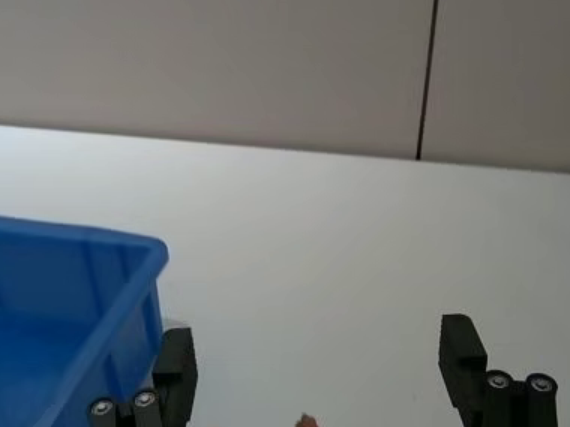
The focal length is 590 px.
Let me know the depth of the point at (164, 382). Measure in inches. 6.3 in.
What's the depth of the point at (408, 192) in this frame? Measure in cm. 52.6 cm.
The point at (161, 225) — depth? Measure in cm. 48.8 cm.
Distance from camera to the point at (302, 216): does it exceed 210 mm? Yes.
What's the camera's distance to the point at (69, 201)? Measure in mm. 519 mm.
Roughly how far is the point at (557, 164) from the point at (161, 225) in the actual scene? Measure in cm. 37.1 cm.
